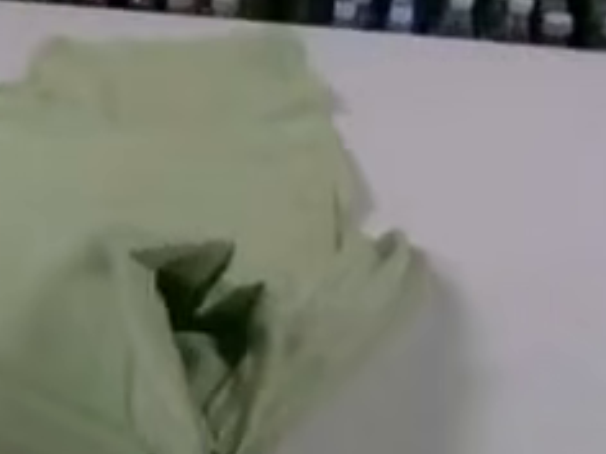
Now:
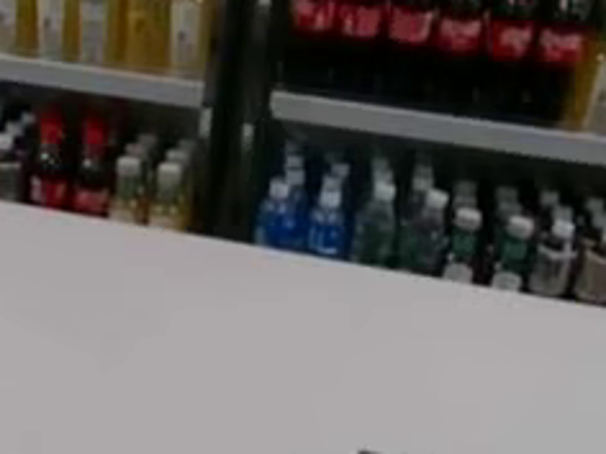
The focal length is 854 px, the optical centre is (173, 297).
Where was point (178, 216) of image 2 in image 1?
hidden
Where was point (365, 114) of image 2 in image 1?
out of view
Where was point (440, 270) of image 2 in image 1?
hidden
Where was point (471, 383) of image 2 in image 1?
[563, 149]
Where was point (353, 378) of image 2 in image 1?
[424, 150]
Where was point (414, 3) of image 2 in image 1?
out of view
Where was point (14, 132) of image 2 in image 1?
out of view
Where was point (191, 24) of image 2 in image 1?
out of view
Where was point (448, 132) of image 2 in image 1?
out of view
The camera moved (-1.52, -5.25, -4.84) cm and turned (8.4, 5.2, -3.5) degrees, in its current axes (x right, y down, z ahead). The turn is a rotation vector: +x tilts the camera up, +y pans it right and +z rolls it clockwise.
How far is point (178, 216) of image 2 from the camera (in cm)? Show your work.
Same point in image 1: hidden, so can't triangulate
Estimated depth ≈ 143.7 cm
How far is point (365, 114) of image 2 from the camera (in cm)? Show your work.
Same point in image 1: out of view, so can't triangulate
Estimated depth ≈ 127.4 cm
